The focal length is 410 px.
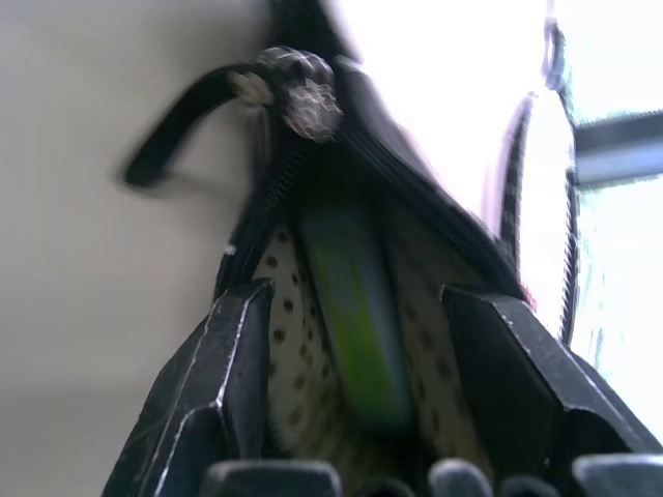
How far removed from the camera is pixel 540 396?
0.199 ft

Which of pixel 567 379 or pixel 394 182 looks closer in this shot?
pixel 567 379

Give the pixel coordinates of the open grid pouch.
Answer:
(312, 206)

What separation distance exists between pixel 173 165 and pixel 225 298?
68mm

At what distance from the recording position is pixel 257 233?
93 millimetres

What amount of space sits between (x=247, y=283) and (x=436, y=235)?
0.04 m

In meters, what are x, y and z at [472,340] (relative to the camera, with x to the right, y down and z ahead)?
(0.030, 0.018, 0.081)

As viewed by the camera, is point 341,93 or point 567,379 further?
point 341,93

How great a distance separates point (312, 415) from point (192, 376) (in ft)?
0.19

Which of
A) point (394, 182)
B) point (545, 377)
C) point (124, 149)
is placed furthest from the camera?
point (124, 149)

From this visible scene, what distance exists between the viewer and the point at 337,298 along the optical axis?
0.13 metres

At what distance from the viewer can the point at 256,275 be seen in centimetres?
9.8

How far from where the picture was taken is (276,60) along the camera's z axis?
0.294ft

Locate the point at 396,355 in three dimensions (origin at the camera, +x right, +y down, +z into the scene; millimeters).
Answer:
(22, 33, 126)

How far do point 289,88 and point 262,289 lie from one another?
0.144 feet

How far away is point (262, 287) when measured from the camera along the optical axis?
0.09 metres

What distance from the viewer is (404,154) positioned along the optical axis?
0.297 ft

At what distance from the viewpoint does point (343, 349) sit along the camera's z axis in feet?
0.42

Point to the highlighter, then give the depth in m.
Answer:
(356, 312), 0.127 m
